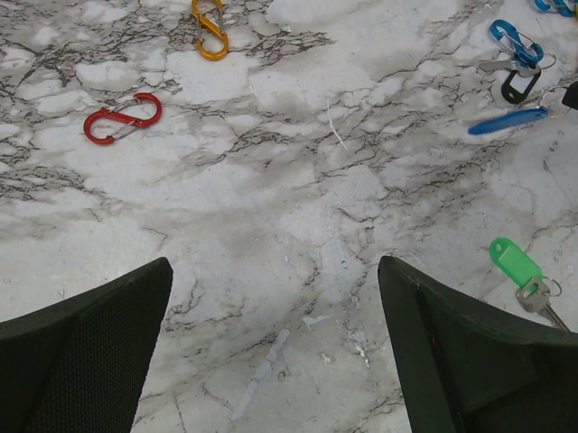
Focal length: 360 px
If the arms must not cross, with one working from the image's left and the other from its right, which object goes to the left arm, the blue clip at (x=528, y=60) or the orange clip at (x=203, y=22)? The orange clip.
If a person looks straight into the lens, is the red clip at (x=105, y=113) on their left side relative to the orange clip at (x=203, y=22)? No.
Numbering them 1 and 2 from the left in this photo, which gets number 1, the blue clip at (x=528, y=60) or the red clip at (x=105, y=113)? The red clip.
